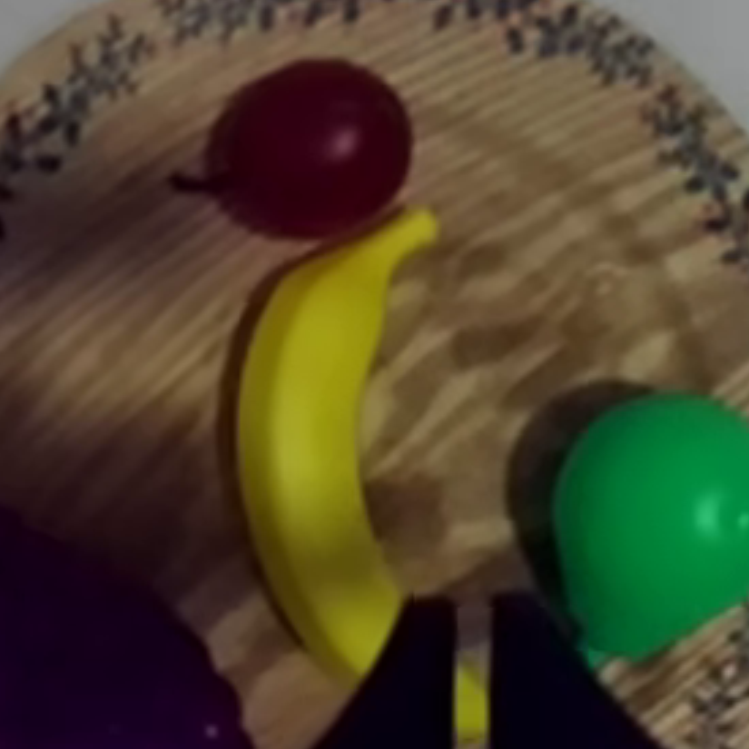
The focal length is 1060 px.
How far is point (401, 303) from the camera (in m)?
0.317
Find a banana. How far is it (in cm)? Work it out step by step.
Position in the image: (314, 341)
Edges: (306, 647), (344, 246)
Span in pixels = √((344 − 306)² + (647 − 246)²) = 403 px
Physical span ≈ 11.3 cm
Distance = focal length × physical span ÷ span in pixels = 1060 × 11.3 ÷ 403 = 29.7 cm
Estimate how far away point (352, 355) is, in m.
0.285
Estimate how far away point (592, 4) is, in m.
0.320
